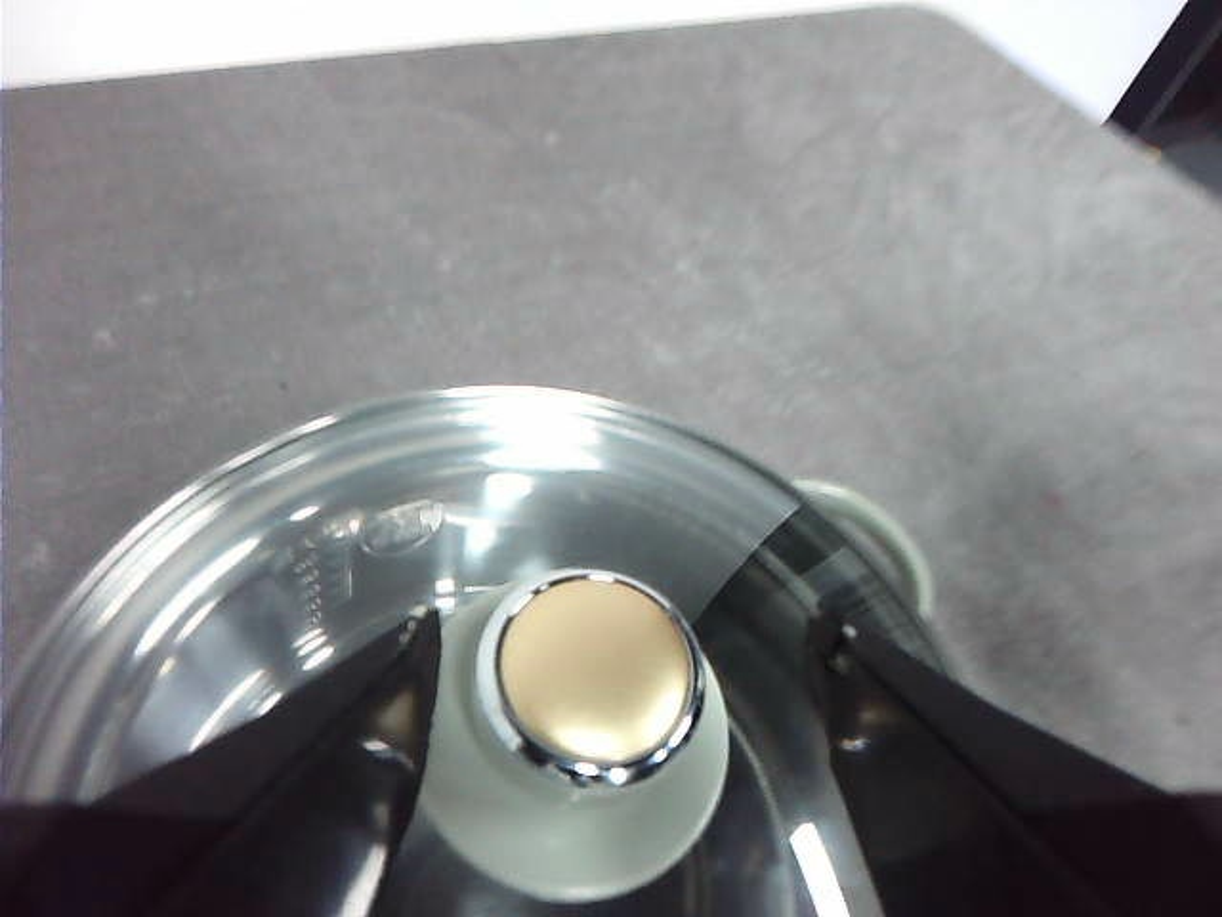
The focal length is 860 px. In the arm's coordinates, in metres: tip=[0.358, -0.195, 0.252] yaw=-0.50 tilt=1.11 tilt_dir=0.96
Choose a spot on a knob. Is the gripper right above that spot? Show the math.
Knob: at (596, 673)
Going straight down, the gripper lands at: (585, 737)
Offset right in the picture ≈ 0.002 m
Offset up in the picture ≈ 0.013 m
Picture right, in the arm's axes = (cos(yaw), sin(yaw)) = (cos(-0.50), sin(-0.50)) = (0.878, -0.479)
Picture up, in the arm's axes = (-sin(yaw), cos(yaw)) = (0.479, 0.878)
Move = offset right * picture right + offset up * picture up = 0.002 * (0.878, -0.479) + 0.013 * (0.479, 0.878) = (0.008, 0.010) m
New position = tip + move = (0.358, -0.195) + (0.008, 0.010) = (0.366, -0.185) m
Length of the move = sqrt(0.008^2 + 0.010^2) = 0.013 m
Lined up (within 0.02 m)? 0.013 < 0.02, so yes
